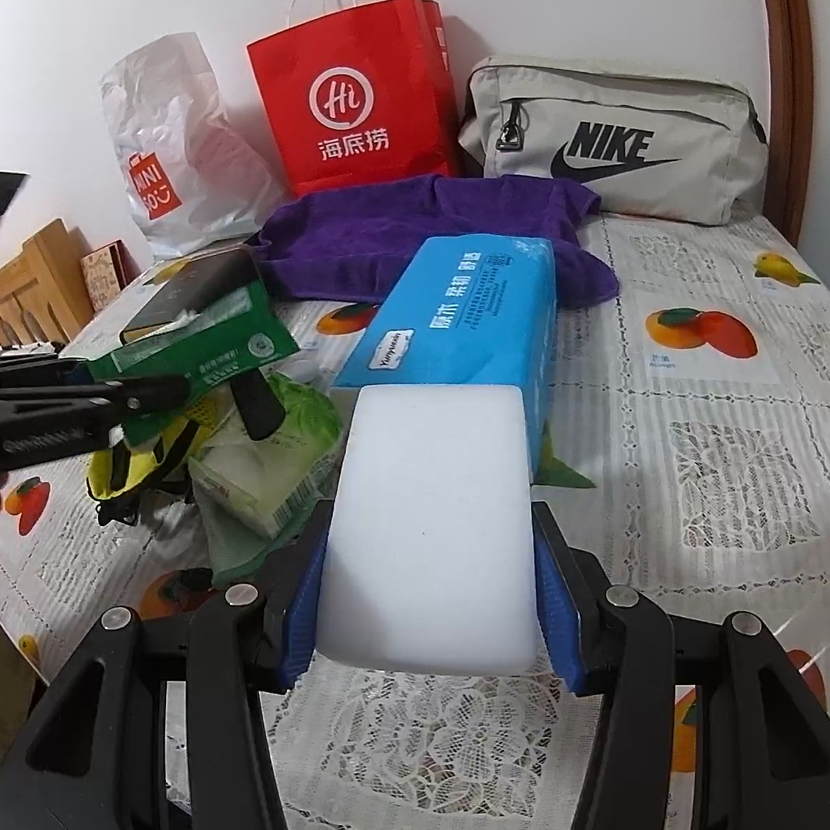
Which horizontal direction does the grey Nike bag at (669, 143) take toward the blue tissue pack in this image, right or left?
Left
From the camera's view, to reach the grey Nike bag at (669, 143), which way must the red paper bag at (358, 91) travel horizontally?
Right
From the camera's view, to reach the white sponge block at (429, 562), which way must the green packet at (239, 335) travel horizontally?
Right
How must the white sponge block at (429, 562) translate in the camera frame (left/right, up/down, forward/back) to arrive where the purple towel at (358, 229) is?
Left 0.084 meters, up 0.229 meters, forward 0.376 meters
